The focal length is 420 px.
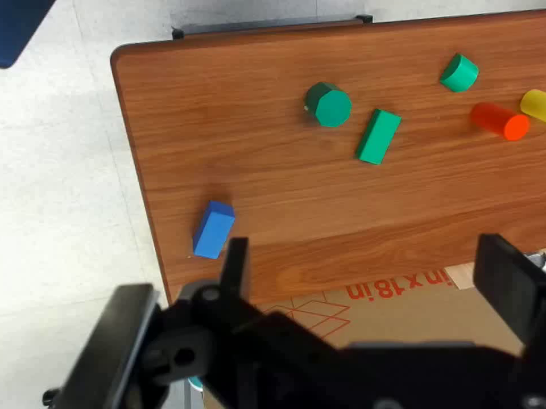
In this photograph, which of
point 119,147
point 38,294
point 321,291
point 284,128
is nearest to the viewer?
point 284,128

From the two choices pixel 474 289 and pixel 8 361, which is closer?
pixel 474 289

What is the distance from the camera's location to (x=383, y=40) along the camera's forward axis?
0.444 m

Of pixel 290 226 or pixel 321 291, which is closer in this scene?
pixel 290 226

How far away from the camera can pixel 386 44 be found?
1.461ft

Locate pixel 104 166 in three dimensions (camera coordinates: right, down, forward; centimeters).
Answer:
(-31.1, -7.0, 79.4)

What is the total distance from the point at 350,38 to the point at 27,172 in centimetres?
63.5

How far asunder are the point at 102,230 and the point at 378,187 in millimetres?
581

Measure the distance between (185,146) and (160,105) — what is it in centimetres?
5.0

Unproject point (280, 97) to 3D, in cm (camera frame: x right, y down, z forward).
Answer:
(0.9, -11.6, 45.2)

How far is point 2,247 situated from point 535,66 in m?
0.941

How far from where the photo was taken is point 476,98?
496mm

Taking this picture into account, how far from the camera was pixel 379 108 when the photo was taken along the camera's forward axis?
1.570ft

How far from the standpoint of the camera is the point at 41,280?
0.885 metres

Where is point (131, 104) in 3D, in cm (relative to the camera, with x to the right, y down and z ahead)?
(-14.3, -10.1, 43.0)

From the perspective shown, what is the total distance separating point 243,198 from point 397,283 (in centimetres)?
27.5

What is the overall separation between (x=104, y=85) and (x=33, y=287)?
0.456 meters

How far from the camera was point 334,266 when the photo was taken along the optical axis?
581 millimetres

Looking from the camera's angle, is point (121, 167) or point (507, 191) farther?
point (121, 167)

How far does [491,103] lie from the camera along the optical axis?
499mm

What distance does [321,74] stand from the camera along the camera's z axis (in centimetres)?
44.8

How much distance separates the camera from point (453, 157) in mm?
529

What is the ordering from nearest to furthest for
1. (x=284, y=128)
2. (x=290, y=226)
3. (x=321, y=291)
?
1. (x=284, y=128)
2. (x=290, y=226)
3. (x=321, y=291)
